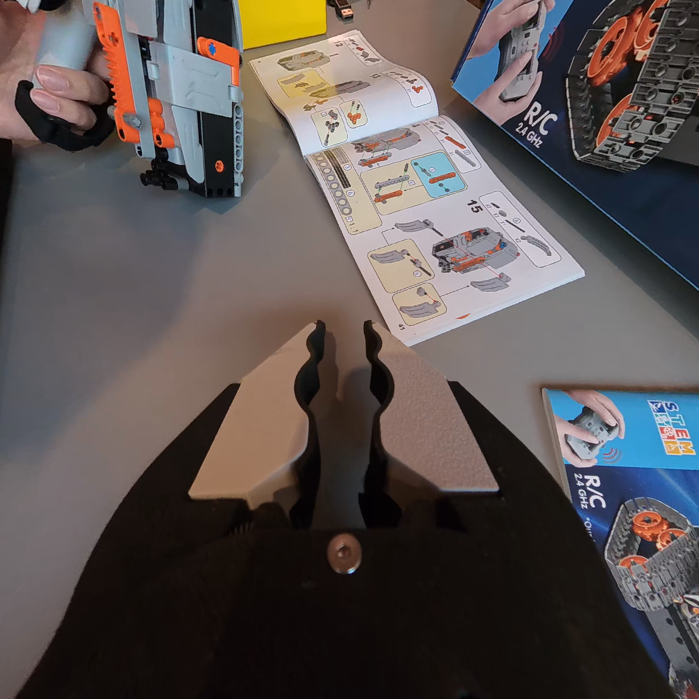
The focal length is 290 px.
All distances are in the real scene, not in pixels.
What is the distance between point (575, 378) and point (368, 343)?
0.382 ft

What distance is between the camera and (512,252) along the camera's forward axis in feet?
0.621

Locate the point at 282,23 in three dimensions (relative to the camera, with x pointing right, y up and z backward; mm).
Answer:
(-72, 348, -313)

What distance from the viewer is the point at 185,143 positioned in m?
0.179

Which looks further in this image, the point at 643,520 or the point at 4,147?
the point at 4,147

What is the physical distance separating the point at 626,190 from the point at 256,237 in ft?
0.735

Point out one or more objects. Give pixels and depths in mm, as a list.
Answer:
- large blue kit box [605, 94]: 160 mm
- closed blue manual [635, 492]: 129 mm
- bare table [151, 302]: 191 mm
- open instruction booklet [408, 181]: 216 mm
- yellow box [283, 19]: 310 mm

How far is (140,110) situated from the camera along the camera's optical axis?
0.551 ft

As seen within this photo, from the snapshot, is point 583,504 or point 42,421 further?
point 42,421

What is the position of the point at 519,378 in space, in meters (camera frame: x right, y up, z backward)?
(0.091, -0.016, -0.157)

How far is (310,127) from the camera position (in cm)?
23.8

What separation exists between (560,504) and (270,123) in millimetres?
334

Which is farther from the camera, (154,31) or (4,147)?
(4,147)

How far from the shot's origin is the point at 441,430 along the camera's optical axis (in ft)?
0.255

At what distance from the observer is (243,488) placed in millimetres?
64

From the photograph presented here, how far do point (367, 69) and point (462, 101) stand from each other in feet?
0.330

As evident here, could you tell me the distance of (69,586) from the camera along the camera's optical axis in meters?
0.129

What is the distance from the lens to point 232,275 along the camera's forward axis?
19.7 centimetres
